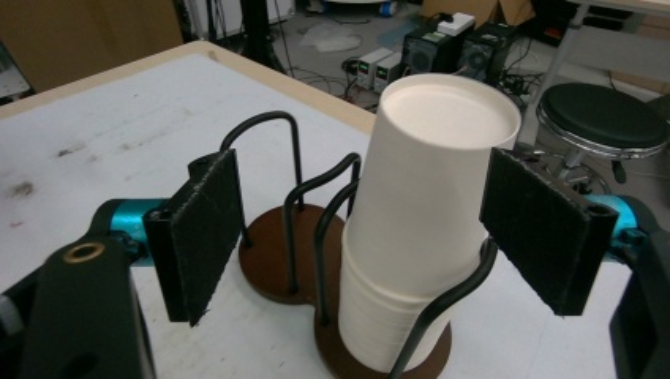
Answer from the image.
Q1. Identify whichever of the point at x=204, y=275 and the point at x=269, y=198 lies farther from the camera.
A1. point at x=269, y=198

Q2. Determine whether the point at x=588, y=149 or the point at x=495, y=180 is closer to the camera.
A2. point at x=495, y=180

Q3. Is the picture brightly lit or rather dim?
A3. Somewhat dim, with soft indoor light

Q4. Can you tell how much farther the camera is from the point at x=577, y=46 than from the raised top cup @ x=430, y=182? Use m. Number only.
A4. 1.316

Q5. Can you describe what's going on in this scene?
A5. Two black gripper pads sit on either side of upside-down white cups, which are stacked in a holder with a brown base and curved black wires. The holder stands on a white table with a light wooden-looking edge. Behind it is a cluttered room with a round black stool, electronic boxes and cables on the floor.

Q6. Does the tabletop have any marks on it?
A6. Yes, there are some dark smudges on its white surface, toward the left.

